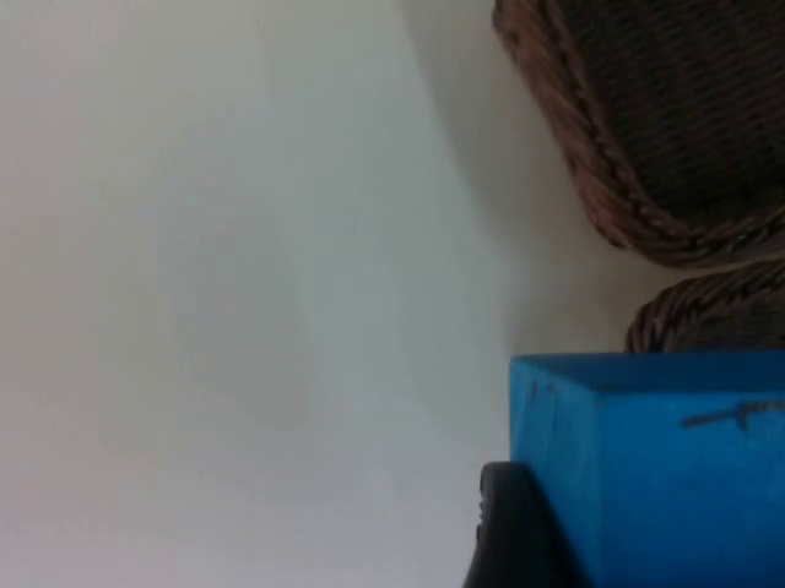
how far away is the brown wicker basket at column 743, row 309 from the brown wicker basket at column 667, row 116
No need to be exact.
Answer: 105 millimeters
